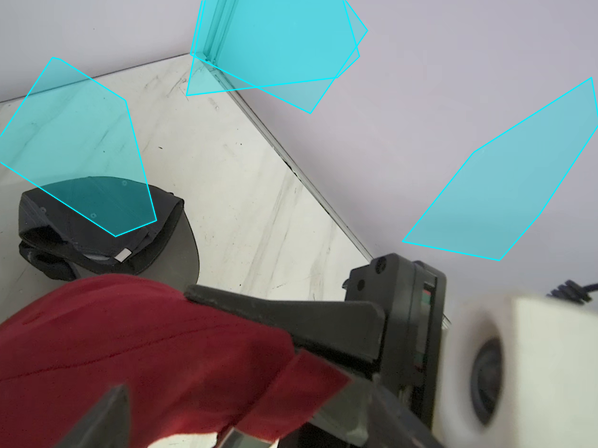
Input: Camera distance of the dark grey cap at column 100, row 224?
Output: ~17.3 in
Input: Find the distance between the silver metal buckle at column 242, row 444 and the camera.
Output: ~4.7 in
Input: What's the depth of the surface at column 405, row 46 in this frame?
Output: ~22.8 in
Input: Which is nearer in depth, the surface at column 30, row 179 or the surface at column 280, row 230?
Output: the surface at column 30, row 179
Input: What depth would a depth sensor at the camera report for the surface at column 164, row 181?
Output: ~21.9 in
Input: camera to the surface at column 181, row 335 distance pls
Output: ~4.4 in
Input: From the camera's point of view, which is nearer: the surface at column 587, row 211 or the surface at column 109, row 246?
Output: the surface at column 109, row 246
